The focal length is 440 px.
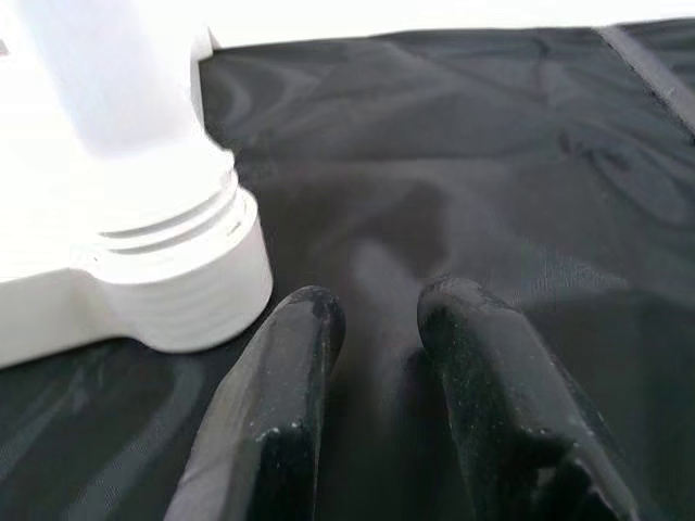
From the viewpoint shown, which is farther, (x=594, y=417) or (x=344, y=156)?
(x=344, y=156)

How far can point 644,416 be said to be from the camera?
98mm

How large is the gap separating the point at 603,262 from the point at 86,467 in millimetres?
153

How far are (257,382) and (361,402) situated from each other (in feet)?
0.14

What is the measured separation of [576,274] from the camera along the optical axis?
137 millimetres

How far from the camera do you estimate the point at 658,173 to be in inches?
7.18

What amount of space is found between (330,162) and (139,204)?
0.13 meters

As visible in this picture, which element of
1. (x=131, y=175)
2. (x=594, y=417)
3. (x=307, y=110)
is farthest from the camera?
(x=307, y=110)

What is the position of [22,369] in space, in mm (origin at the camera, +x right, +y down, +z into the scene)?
(-92, 33, 124)

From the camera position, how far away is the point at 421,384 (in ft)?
0.33

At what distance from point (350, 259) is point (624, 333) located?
0.252 feet

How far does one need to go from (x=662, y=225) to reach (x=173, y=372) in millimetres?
167

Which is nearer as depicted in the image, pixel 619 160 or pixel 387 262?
pixel 387 262

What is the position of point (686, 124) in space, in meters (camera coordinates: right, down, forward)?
(0.170, -0.065, 0.220)

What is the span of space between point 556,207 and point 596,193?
0.02 metres

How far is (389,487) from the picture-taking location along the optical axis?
0.08 m

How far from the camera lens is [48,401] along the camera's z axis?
4.51 inches

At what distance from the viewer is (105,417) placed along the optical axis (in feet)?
0.36

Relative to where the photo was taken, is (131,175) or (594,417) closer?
(594,417)

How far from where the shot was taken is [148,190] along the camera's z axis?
0.304 ft

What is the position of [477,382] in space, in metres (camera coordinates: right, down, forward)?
(0.019, 0.019, 0.065)

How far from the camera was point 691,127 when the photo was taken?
0.707 ft

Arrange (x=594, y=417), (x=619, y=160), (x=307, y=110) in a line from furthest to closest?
(x=307, y=110)
(x=619, y=160)
(x=594, y=417)
